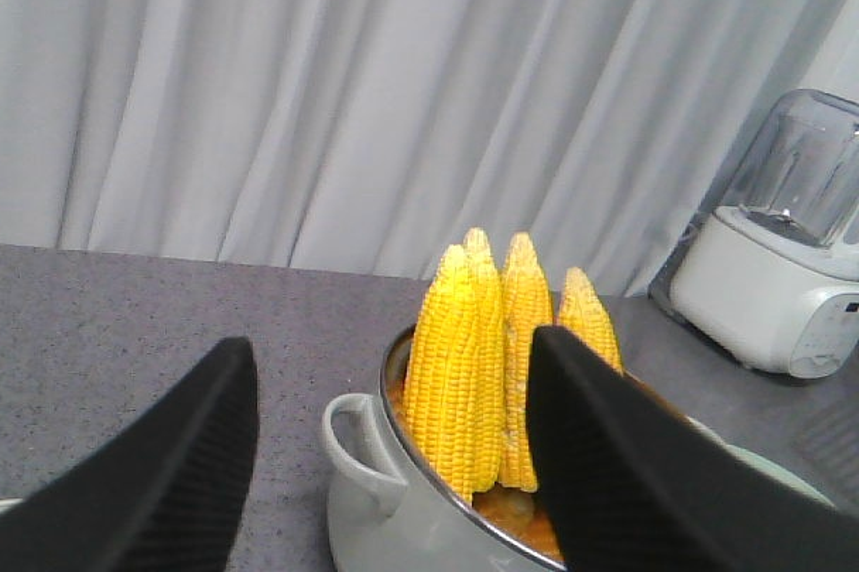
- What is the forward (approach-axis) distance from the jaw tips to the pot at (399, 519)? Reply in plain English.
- The axial distance from the jaws to the pot at (399, 519) is 188 millimeters.
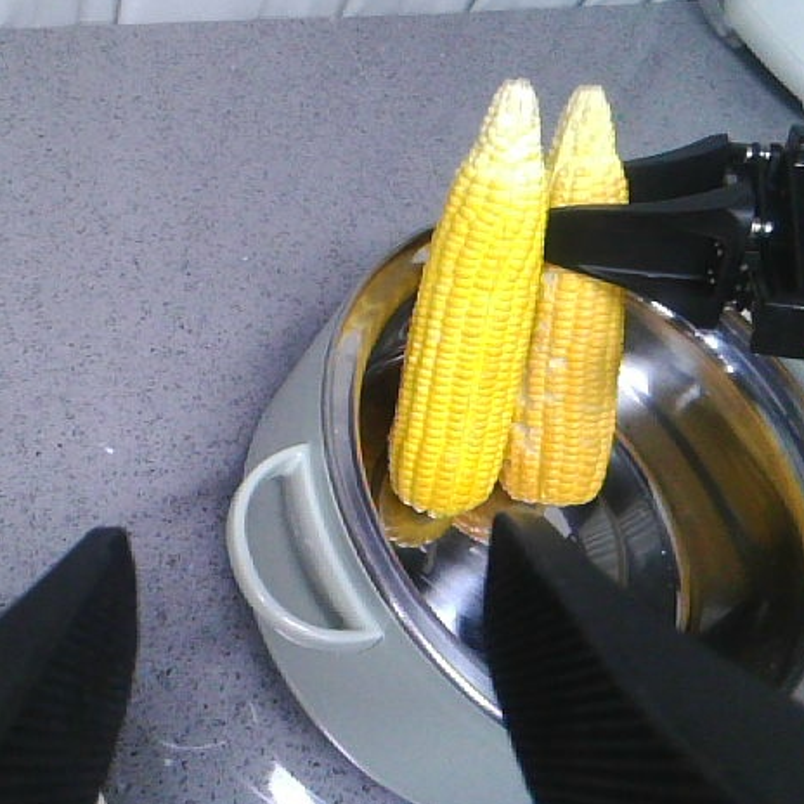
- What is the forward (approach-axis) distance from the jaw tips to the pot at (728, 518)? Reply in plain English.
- The axial distance from the jaws to the pot at (728, 518) is 238 millimeters.
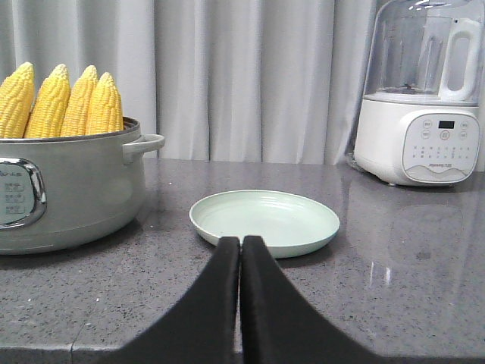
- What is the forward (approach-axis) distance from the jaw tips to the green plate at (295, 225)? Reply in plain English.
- The axial distance from the jaws to the green plate at (295, 225) is 355 millimeters.
